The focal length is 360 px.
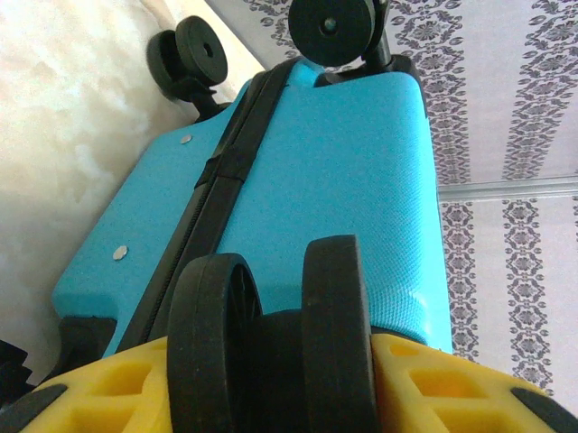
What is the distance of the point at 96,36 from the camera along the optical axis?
0.849ft

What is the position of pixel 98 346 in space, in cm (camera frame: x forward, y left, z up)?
(19.3, 10.1, -7.0)

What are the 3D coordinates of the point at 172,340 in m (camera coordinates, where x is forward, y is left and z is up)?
(0.071, 0.022, -0.024)

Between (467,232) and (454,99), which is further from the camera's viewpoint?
(467,232)

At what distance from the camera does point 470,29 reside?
15.53 inches

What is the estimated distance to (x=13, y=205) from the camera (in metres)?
0.208

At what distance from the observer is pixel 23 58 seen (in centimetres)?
21.5

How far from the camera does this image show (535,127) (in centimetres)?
59.2

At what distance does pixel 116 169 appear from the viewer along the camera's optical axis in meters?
0.271

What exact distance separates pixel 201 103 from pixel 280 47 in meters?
0.177

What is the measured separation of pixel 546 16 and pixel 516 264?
600 millimetres

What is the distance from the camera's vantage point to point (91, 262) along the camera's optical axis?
222 millimetres

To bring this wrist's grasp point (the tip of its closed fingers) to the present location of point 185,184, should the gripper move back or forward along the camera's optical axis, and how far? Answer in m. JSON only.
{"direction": "forward", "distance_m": 0.130}

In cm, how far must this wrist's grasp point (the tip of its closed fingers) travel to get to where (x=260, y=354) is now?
1.2

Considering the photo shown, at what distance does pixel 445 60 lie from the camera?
0.449 metres

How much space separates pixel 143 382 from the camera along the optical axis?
0.232 ft

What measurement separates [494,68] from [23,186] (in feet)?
1.722

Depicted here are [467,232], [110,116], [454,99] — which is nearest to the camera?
[110,116]

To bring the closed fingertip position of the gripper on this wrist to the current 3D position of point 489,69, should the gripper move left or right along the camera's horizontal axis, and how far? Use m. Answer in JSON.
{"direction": "right", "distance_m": 0.269}

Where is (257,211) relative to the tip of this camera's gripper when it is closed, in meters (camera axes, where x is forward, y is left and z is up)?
(0.079, 0.013, 0.038)

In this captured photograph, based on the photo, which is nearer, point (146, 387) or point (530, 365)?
point (146, 387)

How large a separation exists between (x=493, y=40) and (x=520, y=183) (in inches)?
20.73

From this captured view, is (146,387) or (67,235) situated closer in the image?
(146,387)

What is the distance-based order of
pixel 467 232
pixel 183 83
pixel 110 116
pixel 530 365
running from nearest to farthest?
pixel 110 116 < pixel 183 83 < pixel 530 365 < pixel 467 232

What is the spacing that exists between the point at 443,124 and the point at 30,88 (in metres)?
0.588

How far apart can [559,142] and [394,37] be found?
43.9 centimetres

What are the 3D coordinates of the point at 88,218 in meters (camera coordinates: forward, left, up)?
(0.249, 0.137, 0.001)
